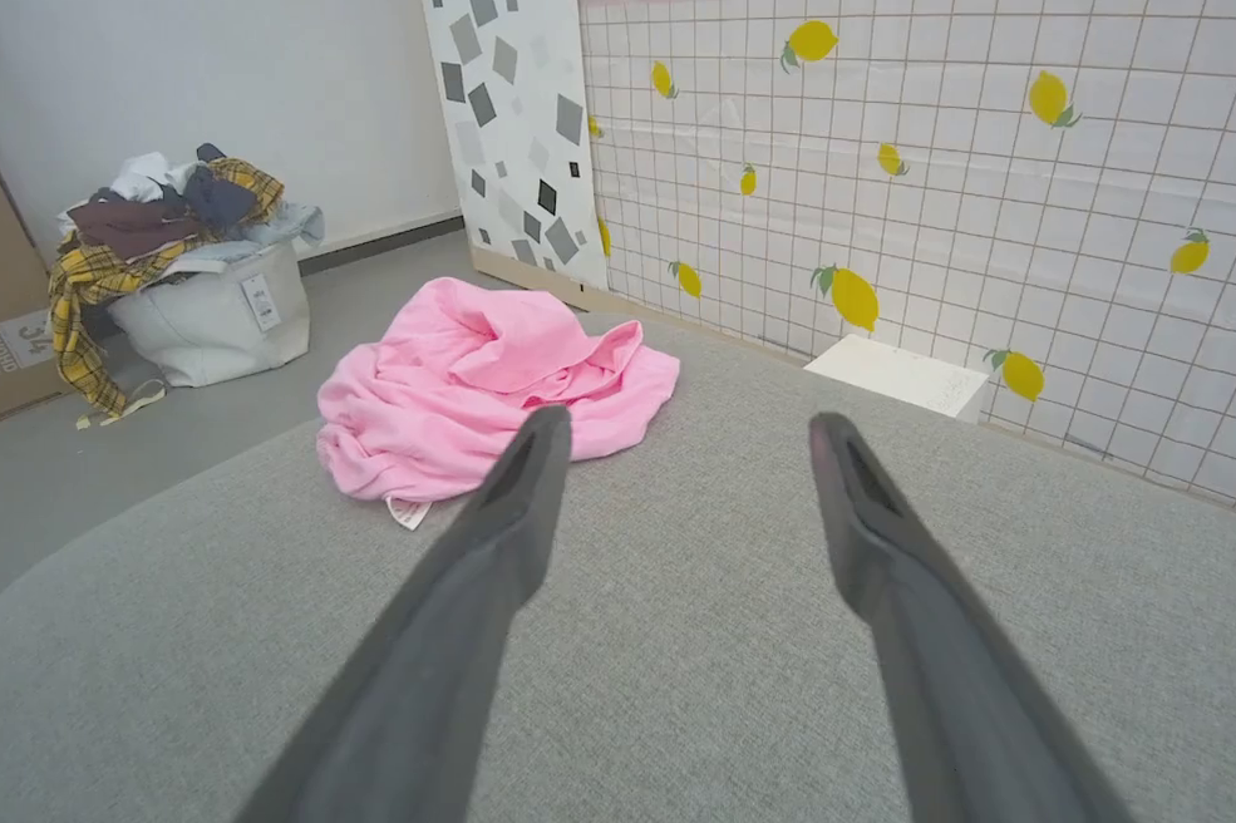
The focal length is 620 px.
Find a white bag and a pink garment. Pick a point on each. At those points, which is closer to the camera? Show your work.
White bag: pixel (217, 325), depth ~ 125.6 cm
Pink garment: pixel (484, 354), depth ~ 39.2 cm
Comparison: 39.2 < 125.6
Answer: pink garment
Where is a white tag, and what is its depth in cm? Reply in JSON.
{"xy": [256, 291], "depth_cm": 127.8}
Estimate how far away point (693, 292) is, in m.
1.200
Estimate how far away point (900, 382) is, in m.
0.863
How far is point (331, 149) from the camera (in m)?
1.758
